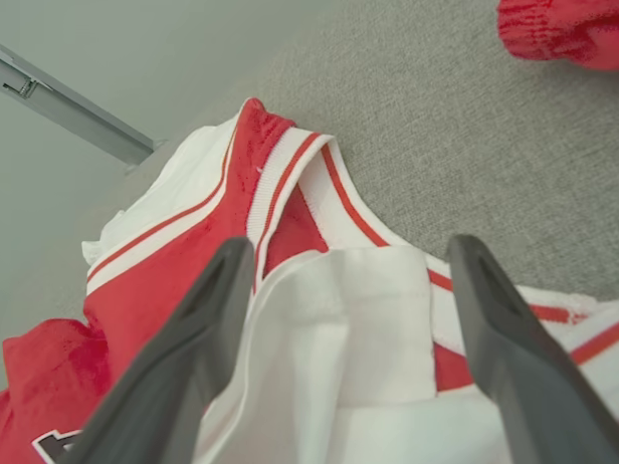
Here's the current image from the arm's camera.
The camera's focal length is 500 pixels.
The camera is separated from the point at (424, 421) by 0.120 m.
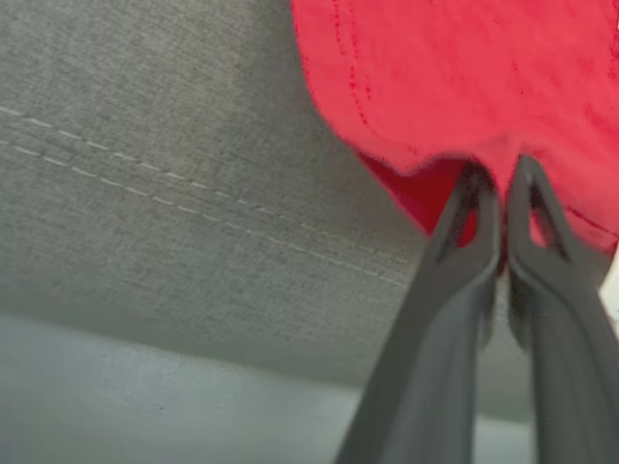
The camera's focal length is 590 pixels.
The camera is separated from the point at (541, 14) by 0.189 m.
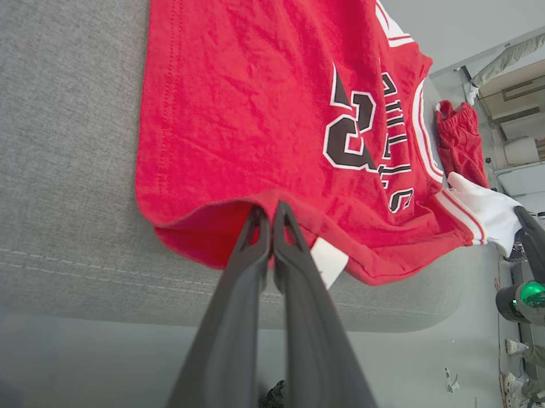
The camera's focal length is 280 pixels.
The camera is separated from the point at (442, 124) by 0.430 m.
